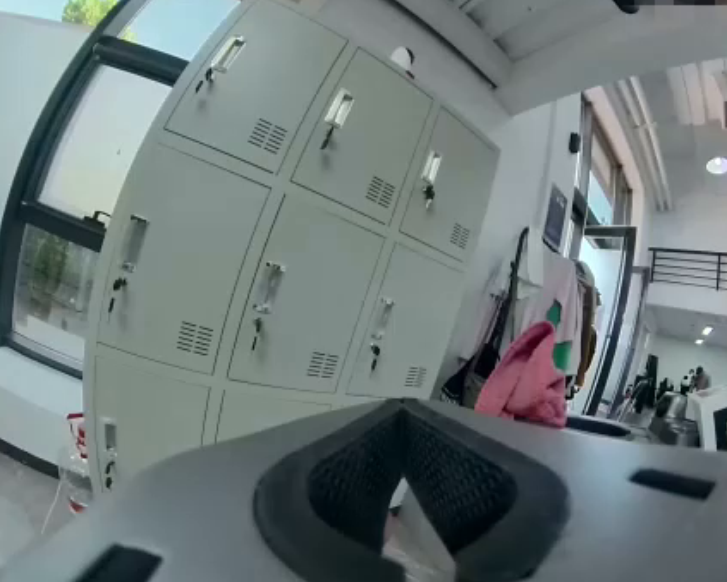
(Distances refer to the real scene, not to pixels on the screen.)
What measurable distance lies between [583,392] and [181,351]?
3.568 m

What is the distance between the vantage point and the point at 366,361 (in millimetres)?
674

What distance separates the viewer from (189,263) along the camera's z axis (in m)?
0.476

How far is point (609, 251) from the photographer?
2414 millimetres

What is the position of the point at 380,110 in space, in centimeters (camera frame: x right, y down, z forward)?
(3.4, -45.9, 57.4)

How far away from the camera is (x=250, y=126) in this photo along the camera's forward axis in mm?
471

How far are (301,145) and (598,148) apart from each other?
4741mm

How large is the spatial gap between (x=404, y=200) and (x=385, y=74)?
351 millimetres

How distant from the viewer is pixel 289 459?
0.226ft

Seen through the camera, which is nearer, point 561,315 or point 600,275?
point 561,315

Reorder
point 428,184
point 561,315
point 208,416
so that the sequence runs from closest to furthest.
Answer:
1. point 208,416
2. point 428,184
3. point 561,315

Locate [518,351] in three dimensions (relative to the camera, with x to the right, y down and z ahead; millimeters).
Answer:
(107, 44, 161)

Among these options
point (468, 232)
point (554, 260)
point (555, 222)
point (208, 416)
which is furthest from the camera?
point (555, 222)

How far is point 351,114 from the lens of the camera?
0.547m

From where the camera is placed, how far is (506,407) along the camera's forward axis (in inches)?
5.95

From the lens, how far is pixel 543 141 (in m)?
1.509

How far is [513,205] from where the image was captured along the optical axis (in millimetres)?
1416

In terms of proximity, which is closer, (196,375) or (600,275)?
(196,375)

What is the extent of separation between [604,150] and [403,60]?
473.7cm

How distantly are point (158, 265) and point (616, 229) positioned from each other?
3944mm

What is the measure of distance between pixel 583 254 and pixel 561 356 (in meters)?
2.497

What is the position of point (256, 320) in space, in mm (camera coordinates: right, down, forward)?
(-229, 64, 546)

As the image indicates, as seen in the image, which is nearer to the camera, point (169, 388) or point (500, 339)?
point (169, 388)
